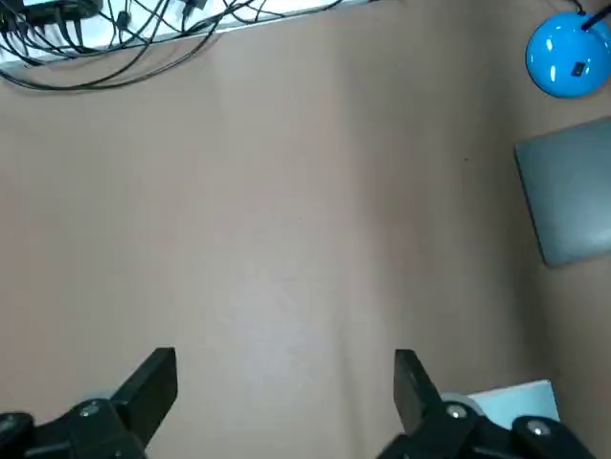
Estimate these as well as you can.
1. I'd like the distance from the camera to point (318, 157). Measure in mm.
647 mm
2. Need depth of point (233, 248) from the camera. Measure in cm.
65.3 cm
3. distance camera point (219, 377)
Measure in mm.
653 mm
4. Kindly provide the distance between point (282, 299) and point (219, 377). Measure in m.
0.179 m
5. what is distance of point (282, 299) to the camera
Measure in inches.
25.5 in
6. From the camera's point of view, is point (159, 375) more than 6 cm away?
yes
